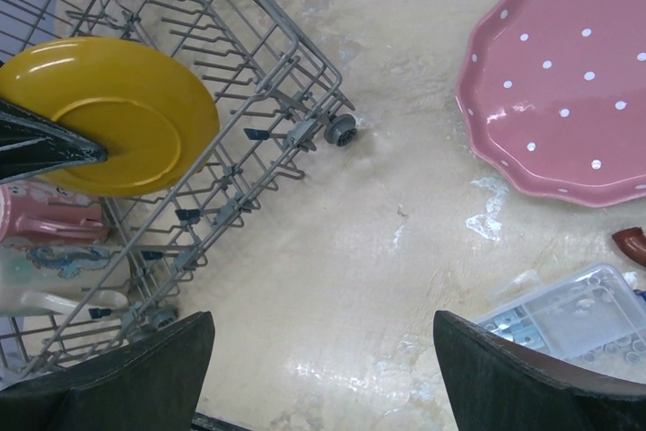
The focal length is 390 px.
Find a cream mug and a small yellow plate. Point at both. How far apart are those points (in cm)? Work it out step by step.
Cream mug: pixel (30, 280), depth ≈ 41.1 cm
Small yellow plate: pixel (101, 84), depth ≈ 24.2 cm
Difference across the image ≈ 23.0 cm
Depth difference = 41.1 - 24.2 = 16.9 cm
Straight-line distance = sqrt(difference across the image^2 + depth difference^2) = sqrt(23.0^2 + 16.9^2) = 28.5 cm
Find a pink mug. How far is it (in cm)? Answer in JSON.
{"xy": [32, 210], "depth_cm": 46.6}
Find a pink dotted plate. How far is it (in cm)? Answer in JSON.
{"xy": [580, 87], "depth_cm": 29.3}
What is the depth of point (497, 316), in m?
0.306
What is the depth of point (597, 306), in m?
0.276
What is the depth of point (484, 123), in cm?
32.4
